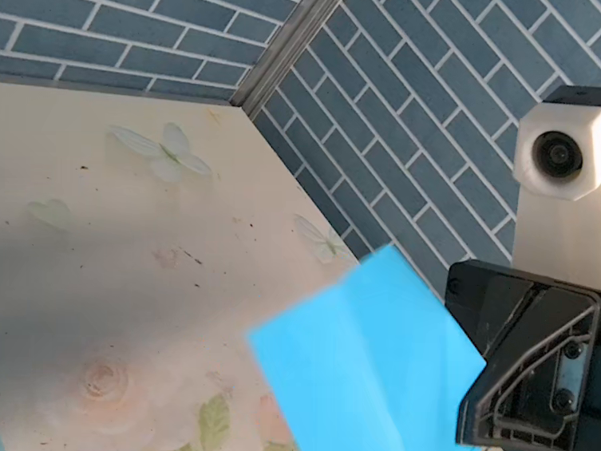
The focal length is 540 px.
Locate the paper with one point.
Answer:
(378, 385)

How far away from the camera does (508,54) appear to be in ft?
2.178

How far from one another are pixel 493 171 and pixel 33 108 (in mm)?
521

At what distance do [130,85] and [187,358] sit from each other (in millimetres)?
382

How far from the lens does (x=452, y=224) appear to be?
738mm

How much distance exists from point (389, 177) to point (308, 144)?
145 mm

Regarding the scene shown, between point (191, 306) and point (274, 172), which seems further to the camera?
point (274, 172)

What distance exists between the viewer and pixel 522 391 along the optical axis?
7.73 inches

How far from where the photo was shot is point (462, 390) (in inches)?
6.74

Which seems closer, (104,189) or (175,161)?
(104,189)

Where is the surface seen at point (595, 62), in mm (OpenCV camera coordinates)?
(364, -189, 604)

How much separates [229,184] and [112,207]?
0.169m

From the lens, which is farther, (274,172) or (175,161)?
(274,172)

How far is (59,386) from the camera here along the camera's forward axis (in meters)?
0.423

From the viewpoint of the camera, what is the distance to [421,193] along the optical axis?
2.488 feet

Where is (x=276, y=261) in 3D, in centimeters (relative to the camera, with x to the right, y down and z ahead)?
(-2.2, 4.2, 66.2)

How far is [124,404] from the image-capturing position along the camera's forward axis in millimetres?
438

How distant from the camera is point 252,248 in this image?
2.133ft
